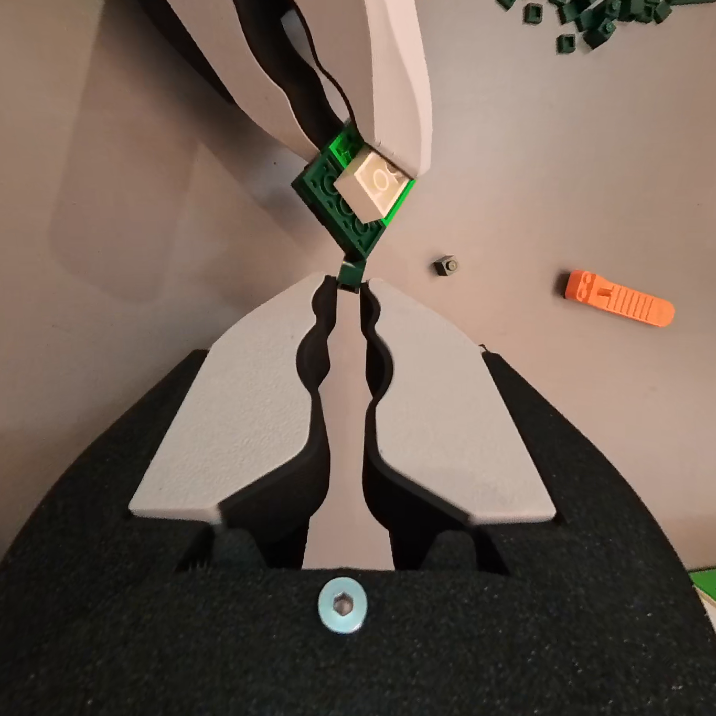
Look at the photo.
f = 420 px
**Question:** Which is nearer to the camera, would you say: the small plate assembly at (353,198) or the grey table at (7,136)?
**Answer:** The small plate assembly

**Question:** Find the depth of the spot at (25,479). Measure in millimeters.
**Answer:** Around 191mm

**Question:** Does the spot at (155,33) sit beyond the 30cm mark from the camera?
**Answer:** Nope

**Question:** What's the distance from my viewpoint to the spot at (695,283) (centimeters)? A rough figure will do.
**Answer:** Around 25cm

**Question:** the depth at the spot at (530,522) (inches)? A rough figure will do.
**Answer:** Around 3in

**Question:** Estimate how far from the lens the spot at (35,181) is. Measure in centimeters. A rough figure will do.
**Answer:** Around 17cm

